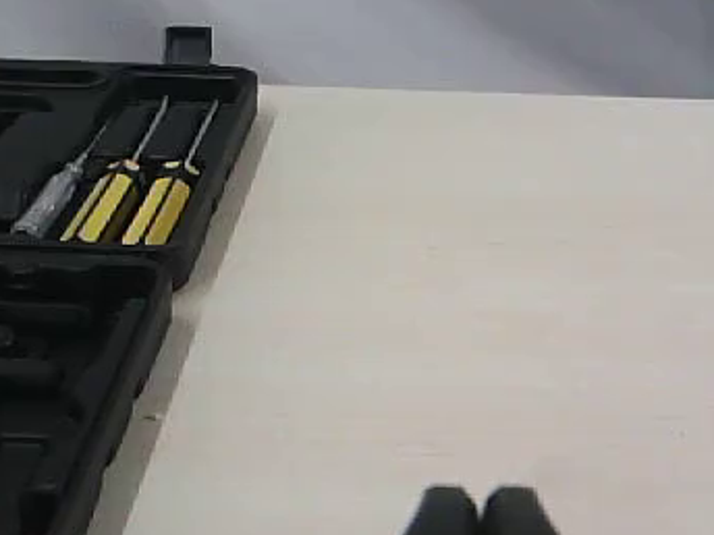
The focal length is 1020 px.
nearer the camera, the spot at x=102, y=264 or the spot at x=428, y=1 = spot at x=102, y=264
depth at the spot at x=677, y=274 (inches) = 18.8
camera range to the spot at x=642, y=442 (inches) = 15.0
